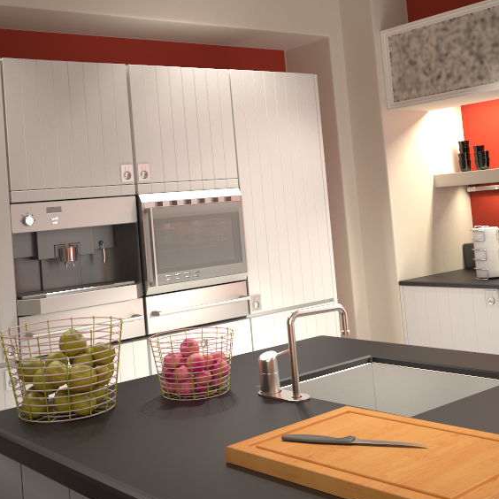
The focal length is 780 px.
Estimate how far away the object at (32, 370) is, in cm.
220.3
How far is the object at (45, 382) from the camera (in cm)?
215.7
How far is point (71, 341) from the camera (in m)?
2.151
